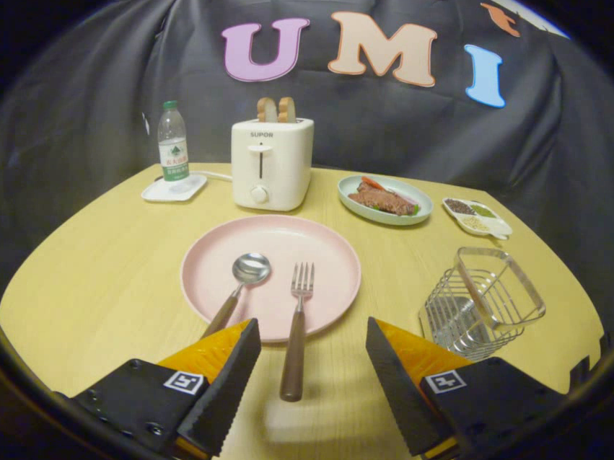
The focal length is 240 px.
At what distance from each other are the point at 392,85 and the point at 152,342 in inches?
34.75

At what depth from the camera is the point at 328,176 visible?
61.4 centimetres

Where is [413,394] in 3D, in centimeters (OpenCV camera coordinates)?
(3.9, 7.1, 6.0)

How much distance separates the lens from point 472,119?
0.584 metres

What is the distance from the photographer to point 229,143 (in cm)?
75.4

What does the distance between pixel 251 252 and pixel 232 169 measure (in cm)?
17.7

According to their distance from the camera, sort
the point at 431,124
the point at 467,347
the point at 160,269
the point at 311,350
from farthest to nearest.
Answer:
the point at 431,124, the point at 160,269, the point at 311,350, the point at 467,347

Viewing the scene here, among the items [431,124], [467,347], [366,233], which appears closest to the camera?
[467,347]

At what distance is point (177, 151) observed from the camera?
0.407 m

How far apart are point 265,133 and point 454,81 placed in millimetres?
713

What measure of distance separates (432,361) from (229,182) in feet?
1.787

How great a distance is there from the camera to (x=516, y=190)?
693mm

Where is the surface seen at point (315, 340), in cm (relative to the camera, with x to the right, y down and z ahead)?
(0.7, 12.3, 20.5)

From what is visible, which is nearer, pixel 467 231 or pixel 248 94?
pixel 467 231

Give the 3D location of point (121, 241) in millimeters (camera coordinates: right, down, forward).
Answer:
(-311, 22, 304)

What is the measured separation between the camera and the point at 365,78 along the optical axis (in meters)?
0.581

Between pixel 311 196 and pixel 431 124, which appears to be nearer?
pixel 311 196

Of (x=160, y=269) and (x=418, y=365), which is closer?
(x=418, y=365)

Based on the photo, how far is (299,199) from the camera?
413mm

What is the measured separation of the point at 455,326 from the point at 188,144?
0.960 metres

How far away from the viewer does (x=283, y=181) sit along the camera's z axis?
1.234ft

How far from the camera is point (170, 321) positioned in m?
0.201

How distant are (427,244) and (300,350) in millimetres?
310
